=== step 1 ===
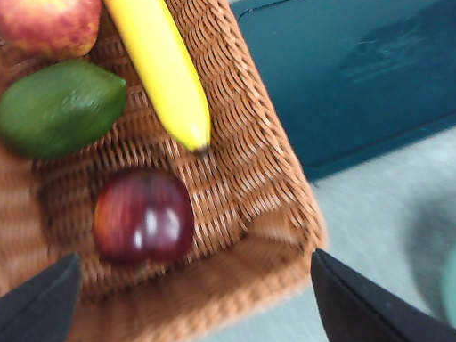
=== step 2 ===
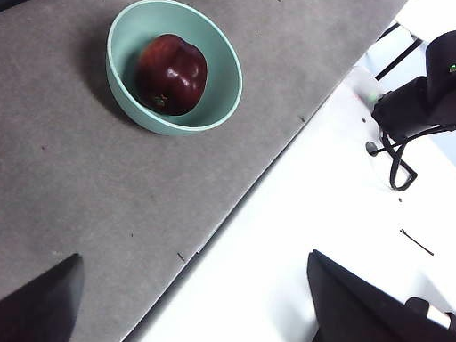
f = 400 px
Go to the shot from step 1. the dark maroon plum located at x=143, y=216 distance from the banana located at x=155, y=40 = 11.8 cm.
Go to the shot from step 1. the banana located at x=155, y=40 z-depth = 27.1 cm.
